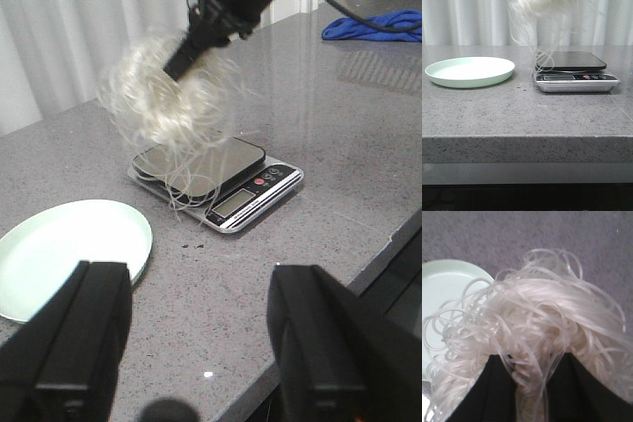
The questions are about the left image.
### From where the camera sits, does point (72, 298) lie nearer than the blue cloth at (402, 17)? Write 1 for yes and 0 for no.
1

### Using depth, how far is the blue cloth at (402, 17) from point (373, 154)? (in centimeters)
Approximately 54.1 cm.

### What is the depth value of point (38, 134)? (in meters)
That's 0.759 m.

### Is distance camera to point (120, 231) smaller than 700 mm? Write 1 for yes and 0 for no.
1

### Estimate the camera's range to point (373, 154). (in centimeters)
Close to 59.1 cm.

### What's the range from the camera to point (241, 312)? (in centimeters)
Depth: 40.6 cm.

